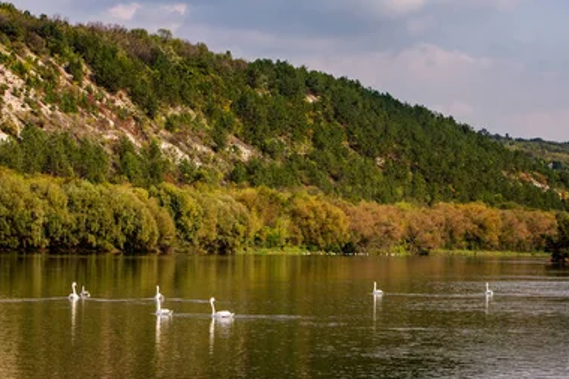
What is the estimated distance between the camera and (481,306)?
2996 inches

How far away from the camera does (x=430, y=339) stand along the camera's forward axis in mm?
55085

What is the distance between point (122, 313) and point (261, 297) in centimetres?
1642

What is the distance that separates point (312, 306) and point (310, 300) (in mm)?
5066

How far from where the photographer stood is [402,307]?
73.8 m

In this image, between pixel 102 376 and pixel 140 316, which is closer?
pixel 102 376

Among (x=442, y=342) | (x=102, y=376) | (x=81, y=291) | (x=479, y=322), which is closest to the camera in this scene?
(x=102, y=376)

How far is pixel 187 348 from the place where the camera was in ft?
163

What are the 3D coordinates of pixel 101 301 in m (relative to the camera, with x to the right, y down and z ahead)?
(-11.31, 6.94, 71.52)

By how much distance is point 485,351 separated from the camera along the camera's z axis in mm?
50686

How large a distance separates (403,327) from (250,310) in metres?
10.9

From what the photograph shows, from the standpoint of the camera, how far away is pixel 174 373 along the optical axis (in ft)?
138

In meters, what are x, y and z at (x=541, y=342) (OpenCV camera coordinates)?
(12.31, 7.32, 54.67)

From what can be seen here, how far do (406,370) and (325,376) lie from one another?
3.69 meters

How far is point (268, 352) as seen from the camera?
48600 millimetres

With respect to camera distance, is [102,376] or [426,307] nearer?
[102,376]

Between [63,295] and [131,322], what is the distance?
54.9ft

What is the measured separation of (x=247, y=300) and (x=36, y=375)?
116ft

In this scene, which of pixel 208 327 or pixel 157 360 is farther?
pixel 208 327

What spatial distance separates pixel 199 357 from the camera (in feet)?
154

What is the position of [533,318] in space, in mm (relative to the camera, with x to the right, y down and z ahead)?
(14857, 7677, 68005)

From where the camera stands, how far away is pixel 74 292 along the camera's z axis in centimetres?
6914

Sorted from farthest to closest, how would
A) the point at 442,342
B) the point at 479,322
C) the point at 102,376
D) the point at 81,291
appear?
1. the point at 81,291
2. the point at 479,322
3. the point at 442,342
4. the point at 102,376
